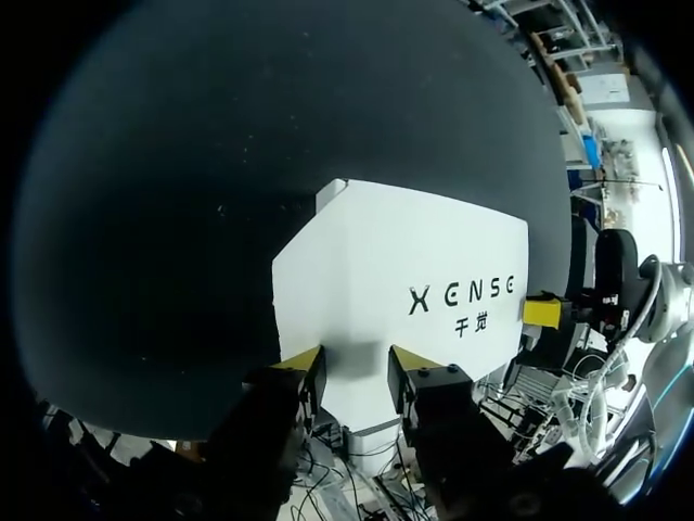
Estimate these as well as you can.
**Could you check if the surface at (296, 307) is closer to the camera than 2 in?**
Nope.

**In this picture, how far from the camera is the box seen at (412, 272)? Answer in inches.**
About 4.8 in.

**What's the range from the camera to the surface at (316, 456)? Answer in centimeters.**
About 73.6 cm.

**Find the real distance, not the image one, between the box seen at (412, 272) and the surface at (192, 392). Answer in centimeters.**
About 16.6 cm.

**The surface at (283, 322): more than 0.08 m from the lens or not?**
Yep.

